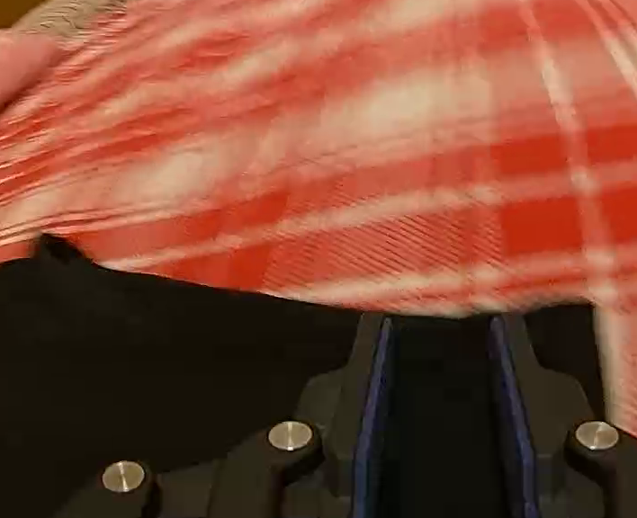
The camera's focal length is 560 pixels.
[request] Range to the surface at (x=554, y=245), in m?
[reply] Maybe 0.171 meters.
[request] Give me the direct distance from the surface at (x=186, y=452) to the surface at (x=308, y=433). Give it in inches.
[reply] Just about 3.7 inches.
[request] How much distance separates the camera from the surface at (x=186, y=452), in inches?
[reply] 6.3 inches.
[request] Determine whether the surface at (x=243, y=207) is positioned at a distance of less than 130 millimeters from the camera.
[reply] no
